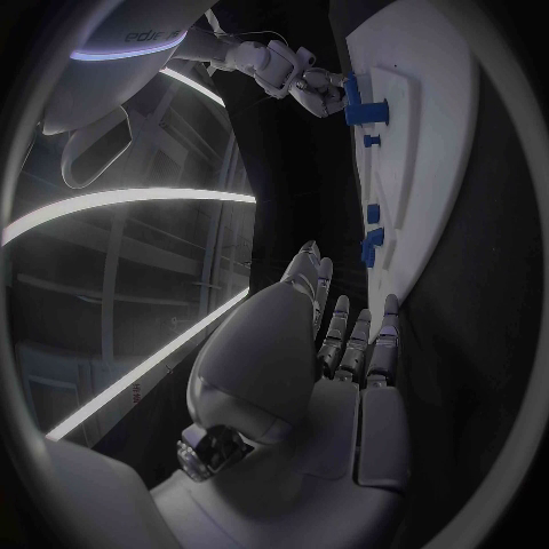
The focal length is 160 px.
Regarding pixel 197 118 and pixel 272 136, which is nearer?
pixel 272 136

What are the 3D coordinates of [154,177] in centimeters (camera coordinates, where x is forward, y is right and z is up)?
(177.1, -186.7, 119.0)

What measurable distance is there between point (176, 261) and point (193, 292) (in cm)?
56.5

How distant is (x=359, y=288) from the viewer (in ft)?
3.335

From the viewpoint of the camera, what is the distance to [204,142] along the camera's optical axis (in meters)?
2.391

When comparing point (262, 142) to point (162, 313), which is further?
point (162, 313)

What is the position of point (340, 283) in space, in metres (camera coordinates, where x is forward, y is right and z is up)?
(1.169, 0.513, -0.057)

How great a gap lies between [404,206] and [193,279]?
275.0cm

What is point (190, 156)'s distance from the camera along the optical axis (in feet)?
7.367

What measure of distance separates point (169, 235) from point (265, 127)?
1.835 meters

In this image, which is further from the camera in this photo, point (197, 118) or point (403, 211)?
point (197, 118)

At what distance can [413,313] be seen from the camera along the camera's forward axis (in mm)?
94

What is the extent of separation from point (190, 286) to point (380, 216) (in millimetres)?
2708

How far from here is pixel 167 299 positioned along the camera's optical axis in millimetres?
2002

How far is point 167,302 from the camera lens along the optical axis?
6.560ft

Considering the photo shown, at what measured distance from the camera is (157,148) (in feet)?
5.526

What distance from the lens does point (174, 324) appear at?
2.119 meters

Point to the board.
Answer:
[423,172]
